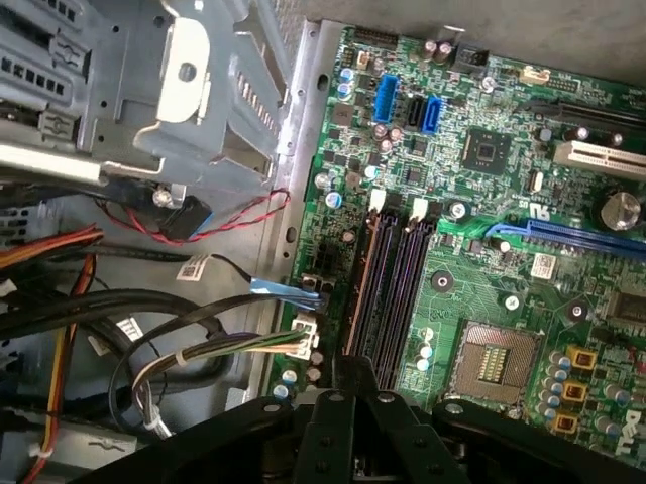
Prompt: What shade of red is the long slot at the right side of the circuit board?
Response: Blue

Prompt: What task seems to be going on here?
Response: A gripper seems to be working on the memory slots inside a desktop computer.

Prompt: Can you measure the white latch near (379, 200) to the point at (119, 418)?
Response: 15.9 centimeters

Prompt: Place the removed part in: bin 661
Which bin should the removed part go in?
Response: Bin 661

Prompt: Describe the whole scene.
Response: The view looks down into an open computer case with a circuit board on the right. Metal brackets and bundles of cables fill the left side. A black gripper reaches in from the bottom edge.

